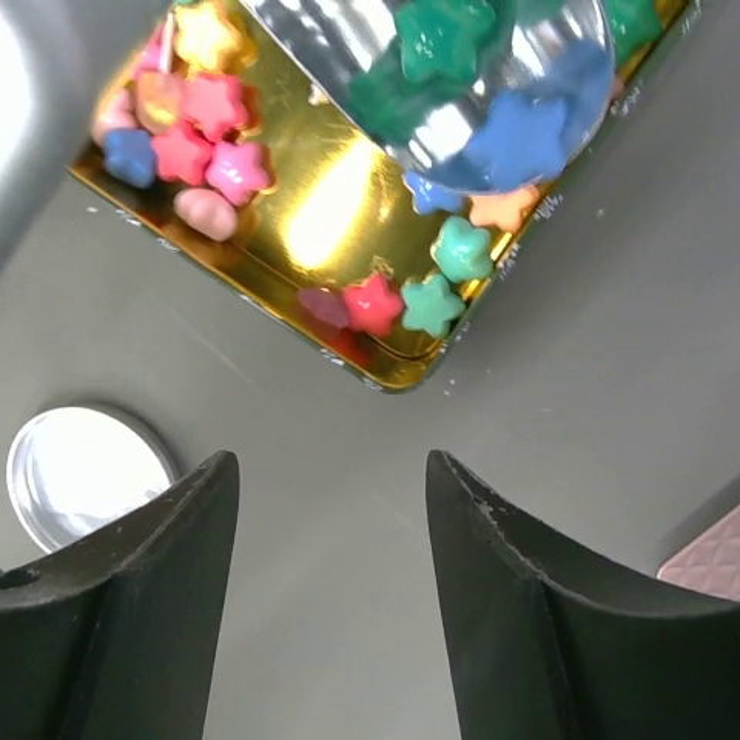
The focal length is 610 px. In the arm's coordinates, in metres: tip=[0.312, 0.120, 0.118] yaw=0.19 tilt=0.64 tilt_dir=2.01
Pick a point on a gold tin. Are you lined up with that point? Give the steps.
Gold tin: at (336, 219)
Going straight down, the gripper lands at: (367, 384)
Offset right in the image ~ -0.017 m
Offset up in the image ~ 0.056 m
Image right, in the arm's axes = (cos(yaw), sin(yaw)) = (cos(0.19), sin(0.19)) = (0.982, 0.189)
Image up, in the arm's axes = (-sin(yaw), cos(yaw)) = (-0.189, 0.982)
Move = offset right * image right + offset up * image up = -0.017 * (0.982, 0.189) + 0.056 * (-0.189, 0.982) = (-0.027, 0.052) m
Target = tip + move = (0.312, 0.120) + (-0.027, 0.052) = (0.285, 0.172) m
Length of the move = sqrt((-0.027)**2 + 0.052**2) = 0.059 m
Lined up (within 0.02 m)? 0.059 >= 0.02, so no
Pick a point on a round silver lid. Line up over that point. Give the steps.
Round silver lid: at (84, 463)
Going straight down, the gripper lands at: (367, 384)
Offset right in the image ~ -0.142 m
Offset up in the image ~ -0.057 m
Image right, in the arm's axes = (cos(yaw), sin(yaw)) = (cos(0.19), sin(0.19)) = (0.982, 0.189)
Image up, in the arm's axes = (-sin(yaw), cos(yaw)) = (-0.189, 0.982)
Move = offset right * image right + offset up * image up = -0.142 * (0.982, 0.189) + (-0.057) * (-0.189, 0.982) = (-0.129, -0.083) m
Target = tip + move = (0.312, 0.120) + (-0.129, -0.083) = (0.183, 0.037) m
Length of the move = sqrt((-0.129)**2 + (-0.083)**2) = 0.153 m
Lined up already (within 0.02 m)? 0.153 >= 0.02, so no
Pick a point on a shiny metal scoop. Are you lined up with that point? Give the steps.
Shiny metal scoop: at (546, 53)
Going straight down, the gripper lands at: (367, 384)
Offset right in the image ~ 0.047 m
Offset up in the image ~ 0.095 m
Image right, in the arm's axes = (cos(yaw), sin(yaw)) = (cos(0.19), sin(0.19)) = (0.982, 0.189)
Image up, in the arm's axes = (-sin(yaw), cos(yaw)) = (-0.189, 0.982)
Move = offset right * image right + offset up * image up = 0.047 * (0.982, 0.189) + 0.095 * (-0.189, 0.982) = (0.028, 0.102) m
Target = tip + move = (0.312, 0.120) + (0.028, 0.102) = (0.340, 0.222) m
Length of the move = sqrt(0.028**2 + 0.102**2) = 0.106 m
Lined up (within 0.02 m)? 0.106 >= 0.02, so no
